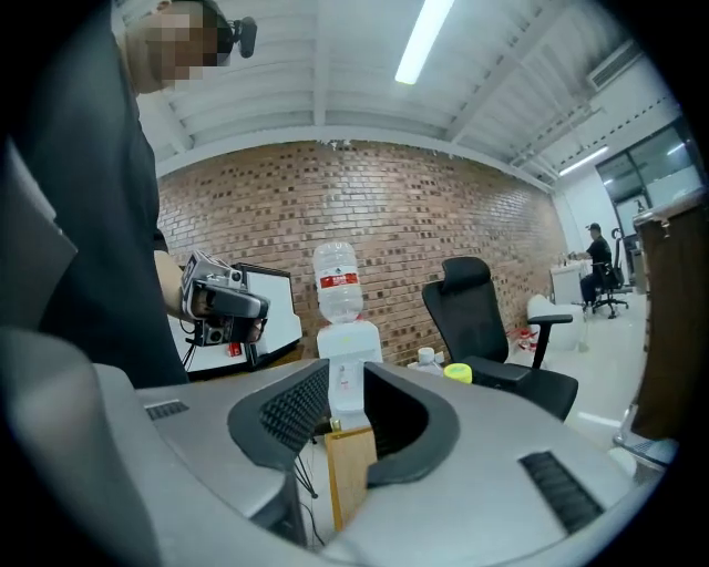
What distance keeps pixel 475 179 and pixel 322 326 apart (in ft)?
7.38

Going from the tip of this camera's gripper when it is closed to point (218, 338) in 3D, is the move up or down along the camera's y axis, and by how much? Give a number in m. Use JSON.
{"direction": "down", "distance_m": 0.041}

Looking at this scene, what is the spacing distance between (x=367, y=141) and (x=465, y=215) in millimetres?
1201

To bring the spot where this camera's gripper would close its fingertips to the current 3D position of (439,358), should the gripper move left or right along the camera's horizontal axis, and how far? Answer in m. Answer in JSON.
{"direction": "right", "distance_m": 0.695}

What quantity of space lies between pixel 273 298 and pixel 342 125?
171.9 centimetres

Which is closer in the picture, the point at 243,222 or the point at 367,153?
the point at 243,222

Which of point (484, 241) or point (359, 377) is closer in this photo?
point (359, 377)

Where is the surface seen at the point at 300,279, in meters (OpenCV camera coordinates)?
(-0.352, 0.000, 1.096)

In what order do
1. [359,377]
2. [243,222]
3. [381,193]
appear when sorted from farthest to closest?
[381,193] → [243,222] → [359,377]

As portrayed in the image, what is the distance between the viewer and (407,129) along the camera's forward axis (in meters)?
1.48

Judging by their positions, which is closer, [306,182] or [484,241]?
[306,182]

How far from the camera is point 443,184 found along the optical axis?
4.620ft

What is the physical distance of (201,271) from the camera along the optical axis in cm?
21.4

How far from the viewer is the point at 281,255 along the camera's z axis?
109.3cm

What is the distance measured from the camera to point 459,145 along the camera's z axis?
1548 millimetres

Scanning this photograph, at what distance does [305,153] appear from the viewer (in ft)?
3.98

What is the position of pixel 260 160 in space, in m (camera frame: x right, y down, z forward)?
(-0.787, -1.024, 1.140)

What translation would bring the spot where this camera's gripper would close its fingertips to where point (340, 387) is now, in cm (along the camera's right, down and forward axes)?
(-5.2, 46.3, 61.3)

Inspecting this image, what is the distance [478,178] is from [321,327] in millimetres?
2324

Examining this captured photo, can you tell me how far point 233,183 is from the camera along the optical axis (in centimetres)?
107.9

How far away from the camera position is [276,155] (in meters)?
1.17

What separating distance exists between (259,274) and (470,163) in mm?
2492

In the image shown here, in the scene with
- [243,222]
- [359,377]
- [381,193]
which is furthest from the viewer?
[381,193]

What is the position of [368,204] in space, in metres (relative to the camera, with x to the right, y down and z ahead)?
(0.121, -0.592, 1.242)

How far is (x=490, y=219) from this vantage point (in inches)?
57.78

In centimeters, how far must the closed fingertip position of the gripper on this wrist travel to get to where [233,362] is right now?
77.1

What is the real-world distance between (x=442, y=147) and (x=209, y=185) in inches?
93.89
